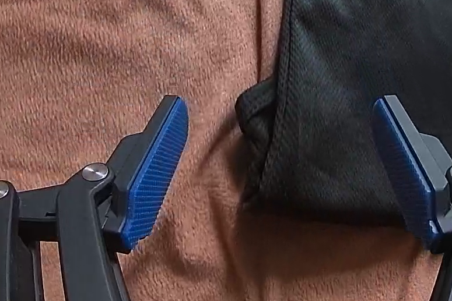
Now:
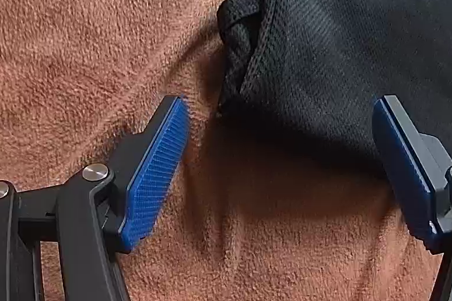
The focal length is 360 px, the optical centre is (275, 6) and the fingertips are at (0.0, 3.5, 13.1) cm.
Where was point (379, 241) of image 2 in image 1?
[409, 281]
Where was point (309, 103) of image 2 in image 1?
[329, 181]
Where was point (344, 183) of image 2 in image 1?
[371, 238]
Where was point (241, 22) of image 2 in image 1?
[257, 115]
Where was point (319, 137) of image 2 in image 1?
[342, 206]
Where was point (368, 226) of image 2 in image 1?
[397, 269]
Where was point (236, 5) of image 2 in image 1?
[251, 98]
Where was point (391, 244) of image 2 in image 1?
[420, 282]
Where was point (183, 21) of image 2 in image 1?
[205, 118]
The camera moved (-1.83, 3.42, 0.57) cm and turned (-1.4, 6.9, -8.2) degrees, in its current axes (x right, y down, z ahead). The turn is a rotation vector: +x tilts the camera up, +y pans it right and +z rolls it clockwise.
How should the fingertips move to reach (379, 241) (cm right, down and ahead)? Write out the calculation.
In image 1: (409, 281)
Lens distortion: too large to triangulate
Depth ≈ 13.9 cm
Right of the camera ≈ 4.9 cm
Down from the camera ≈ 11.1 cm
Offset = (right, down, depth) - fingertips = (4.9, 11.1, 13.9) - (0.0, 3.5, 13.1) = (4.9, 7.6, 0.8) cm
Between the fingers? no
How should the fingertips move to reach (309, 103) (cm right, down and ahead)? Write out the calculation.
In image 1: (329, 181)
Lens distortion: too large to triangulate
Depth ≈ 14.9 cm
Right of the camera = (x - centre x) × depth / focal length = (309 - 275) × 14.9 / 360 = 1.4 cm
Down from the camera = (y - centre y) × depth / focal length = (103 - 6) × 14.9 / 360 = 4.0 cm
Offset = (right, down, depth) - fingertips = (1.4, 4.0, 14.9) - (0.0, 3.5, 13.1) = (1.4, 0.5, 1.8) cm
Between the fingers? no
